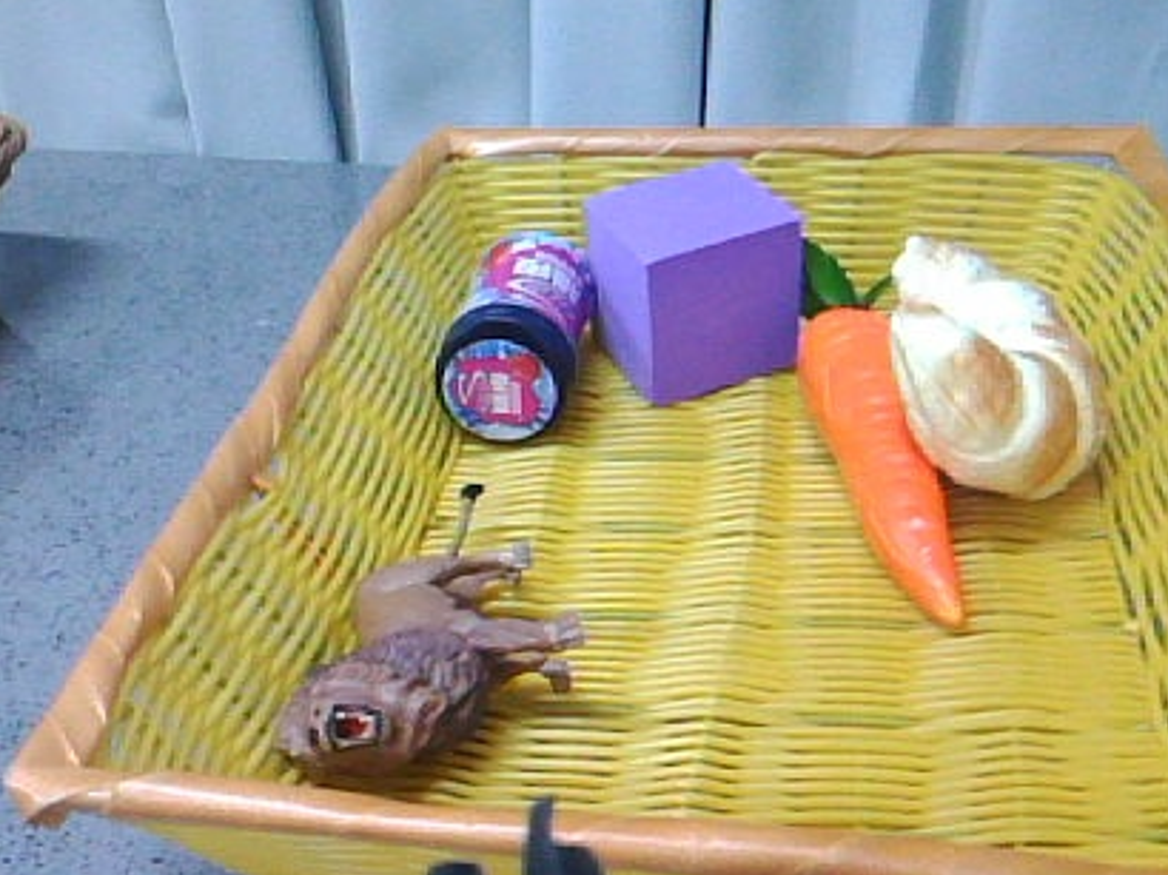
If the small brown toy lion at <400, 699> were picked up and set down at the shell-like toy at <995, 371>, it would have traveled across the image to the right.
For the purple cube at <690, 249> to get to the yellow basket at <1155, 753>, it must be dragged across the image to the right.
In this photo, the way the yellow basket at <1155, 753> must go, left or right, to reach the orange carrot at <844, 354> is left.
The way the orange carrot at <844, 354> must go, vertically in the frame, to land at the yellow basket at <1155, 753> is down.
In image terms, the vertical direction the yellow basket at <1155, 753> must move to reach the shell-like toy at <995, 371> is up.
